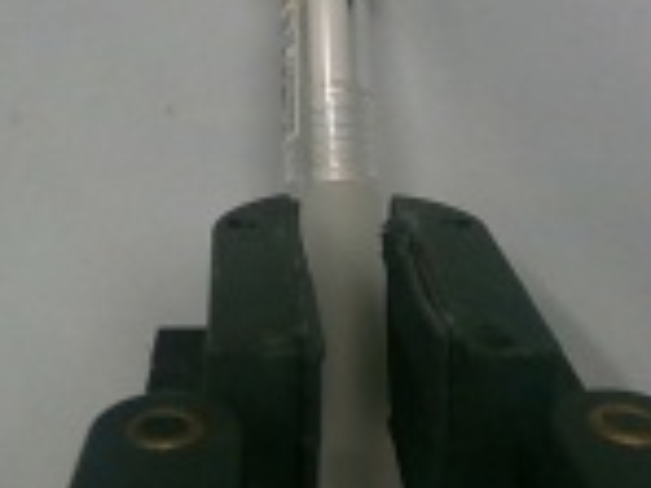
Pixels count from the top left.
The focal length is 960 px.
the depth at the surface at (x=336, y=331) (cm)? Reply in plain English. Around 9.2 cm.
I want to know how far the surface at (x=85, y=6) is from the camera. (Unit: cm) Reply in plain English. Roughly 13.8 cm.
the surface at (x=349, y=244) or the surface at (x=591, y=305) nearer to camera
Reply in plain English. The surface at (x=349, y=244) sits closer.
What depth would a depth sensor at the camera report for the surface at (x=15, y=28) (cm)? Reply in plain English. It's 13.7 cm away.
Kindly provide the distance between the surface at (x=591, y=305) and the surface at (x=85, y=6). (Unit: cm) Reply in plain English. That's roughly 8.2 cm.
